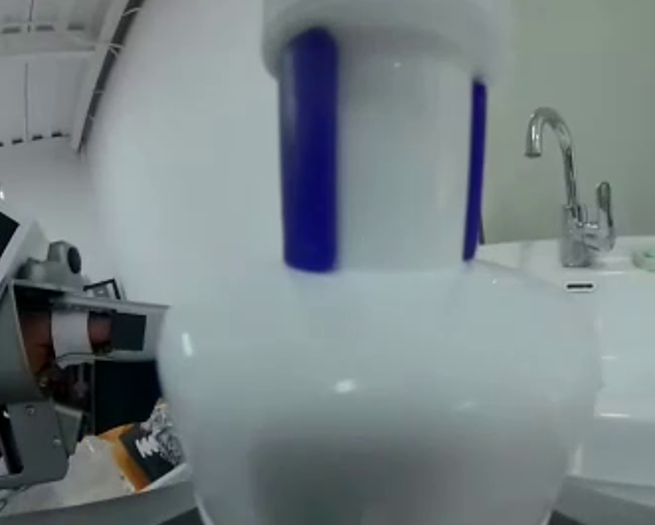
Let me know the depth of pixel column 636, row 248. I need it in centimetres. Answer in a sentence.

The estimated depth of pixel column 636, row 248 from the camera is 35.0 centimetres.

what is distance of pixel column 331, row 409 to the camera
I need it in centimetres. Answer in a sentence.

Seen from the camera, pixel column 331, row 409 lies at a depth of 3.5 centimetres.

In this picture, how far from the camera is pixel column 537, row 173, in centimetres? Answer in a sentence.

Along the camera's viewing axis, pixel column 537, row 173 is 62.2 centimetres out.

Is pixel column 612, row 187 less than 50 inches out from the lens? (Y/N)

Y

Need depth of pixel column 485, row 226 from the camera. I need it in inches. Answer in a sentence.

The camera is separated from pixel column 485, row 226 by 29.2 inches.

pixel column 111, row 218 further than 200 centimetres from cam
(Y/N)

Y

